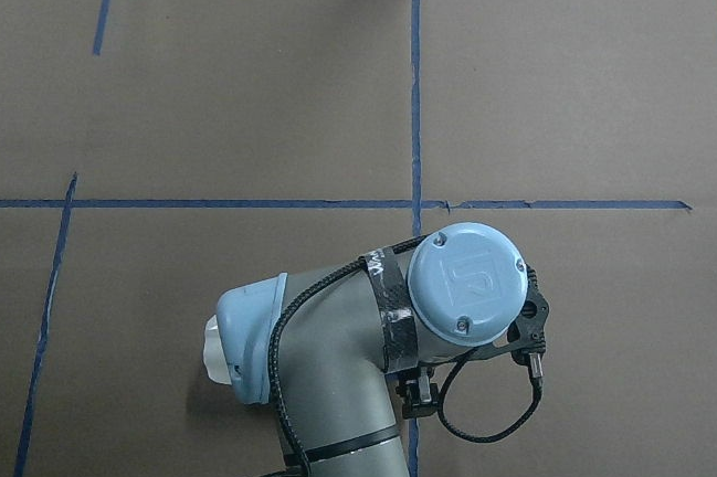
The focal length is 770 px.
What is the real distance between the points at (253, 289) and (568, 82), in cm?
61.4
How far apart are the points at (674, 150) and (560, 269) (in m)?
0.215
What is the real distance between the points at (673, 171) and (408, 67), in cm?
34.9
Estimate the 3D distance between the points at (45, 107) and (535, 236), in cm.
61.0
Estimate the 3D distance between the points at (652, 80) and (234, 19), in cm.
53.5
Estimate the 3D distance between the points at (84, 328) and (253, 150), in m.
0.280
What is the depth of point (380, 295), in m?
0.481
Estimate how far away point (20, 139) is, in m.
0.929
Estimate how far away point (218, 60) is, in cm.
97.2
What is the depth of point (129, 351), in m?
0.830
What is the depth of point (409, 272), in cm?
48.8
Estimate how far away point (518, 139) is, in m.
0.931
